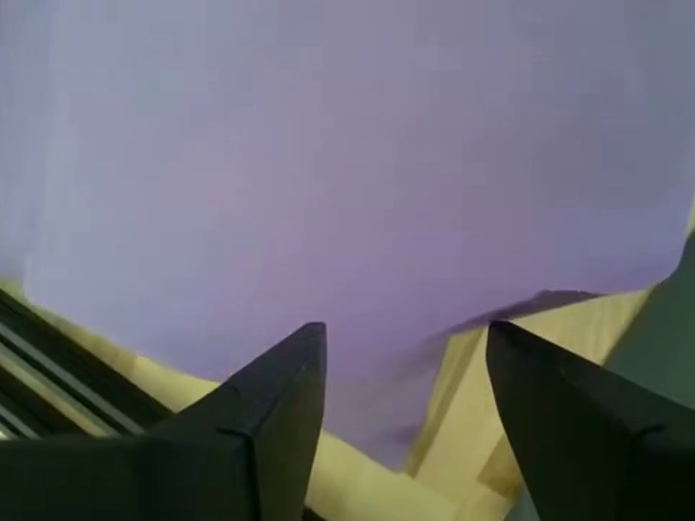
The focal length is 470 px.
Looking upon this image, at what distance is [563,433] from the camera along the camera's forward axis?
0.237 ft

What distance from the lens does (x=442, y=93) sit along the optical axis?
17.7 centimetres

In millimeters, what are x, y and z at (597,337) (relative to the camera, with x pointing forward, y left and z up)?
(165, -91, -28)

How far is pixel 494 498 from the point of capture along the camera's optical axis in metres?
0.190

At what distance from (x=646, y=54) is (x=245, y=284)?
18.5 centimetres

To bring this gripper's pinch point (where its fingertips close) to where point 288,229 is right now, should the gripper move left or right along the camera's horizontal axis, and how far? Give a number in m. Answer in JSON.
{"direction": "left", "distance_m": 0.042}

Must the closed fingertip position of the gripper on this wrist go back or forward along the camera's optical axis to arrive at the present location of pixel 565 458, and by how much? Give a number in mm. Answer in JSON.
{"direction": "back", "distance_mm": 37}

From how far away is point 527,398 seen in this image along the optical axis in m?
0.085

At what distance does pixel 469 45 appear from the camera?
0.559 ft

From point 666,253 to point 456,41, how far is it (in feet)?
0.348

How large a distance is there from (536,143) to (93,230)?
234 millimetres

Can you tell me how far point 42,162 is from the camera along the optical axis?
276 millimetres

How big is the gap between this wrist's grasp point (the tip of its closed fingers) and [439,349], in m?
0.088

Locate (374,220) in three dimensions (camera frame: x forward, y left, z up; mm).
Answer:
(196, -11, 17)

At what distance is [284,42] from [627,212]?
5.99 inches

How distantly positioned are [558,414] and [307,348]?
4.5 centimetres

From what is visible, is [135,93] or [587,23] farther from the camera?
[135,93]

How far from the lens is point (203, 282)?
23.9 centimetres

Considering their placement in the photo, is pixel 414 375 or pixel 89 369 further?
pixel 89 369

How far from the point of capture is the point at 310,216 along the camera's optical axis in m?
0.208

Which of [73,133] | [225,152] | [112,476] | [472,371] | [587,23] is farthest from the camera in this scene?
[73,133]

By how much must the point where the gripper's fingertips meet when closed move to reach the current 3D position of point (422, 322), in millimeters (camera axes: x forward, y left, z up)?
(85, -15, -5)

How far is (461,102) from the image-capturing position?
17.5 cm

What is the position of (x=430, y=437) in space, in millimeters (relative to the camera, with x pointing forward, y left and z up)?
(200, -36, -77)

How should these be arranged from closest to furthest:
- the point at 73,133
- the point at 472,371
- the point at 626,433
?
1. the point at 626,433
2. the point at 472,371
3. the point at 73,133

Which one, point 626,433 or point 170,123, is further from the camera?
point 170,123

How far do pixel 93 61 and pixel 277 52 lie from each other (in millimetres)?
111
